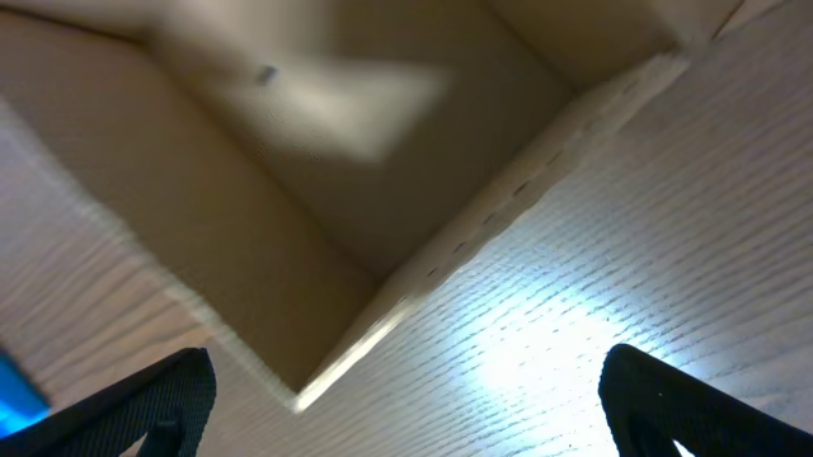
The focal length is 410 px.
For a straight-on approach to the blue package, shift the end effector 26.8 cm to the left and 16.4 cm down.
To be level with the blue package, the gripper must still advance 13.6 cm.
